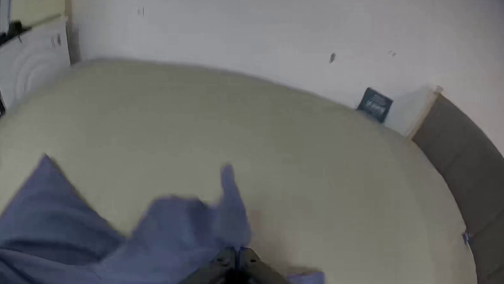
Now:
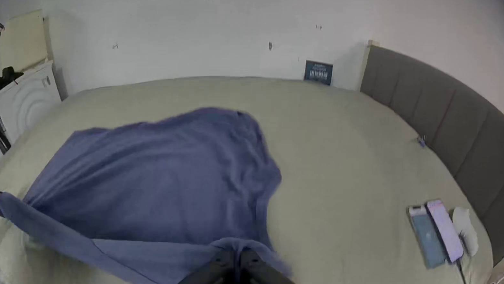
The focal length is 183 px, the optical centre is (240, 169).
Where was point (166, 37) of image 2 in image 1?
[206, 15]
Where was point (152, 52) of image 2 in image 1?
[185, 28]
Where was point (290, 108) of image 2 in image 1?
[355, 165]
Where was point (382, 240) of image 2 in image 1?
out of view
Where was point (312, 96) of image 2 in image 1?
[373, 142]
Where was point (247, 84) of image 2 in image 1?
[298, 102]
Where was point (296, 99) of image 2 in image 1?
[358, 145]
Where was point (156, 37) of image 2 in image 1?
[193, 11]
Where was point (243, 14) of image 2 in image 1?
[310, 11]
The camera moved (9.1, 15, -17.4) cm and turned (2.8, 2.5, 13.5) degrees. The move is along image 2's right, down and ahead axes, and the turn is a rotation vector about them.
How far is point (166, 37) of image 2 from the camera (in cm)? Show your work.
Match in image 1: (206, 15)
Lens distortion: too large to triangulate
Depth: about 83.5 cm
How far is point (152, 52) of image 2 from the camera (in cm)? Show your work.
Match in image 1: (185, 28)
Lens distortion: too large to triangulate
Depth: about 88.5 cm
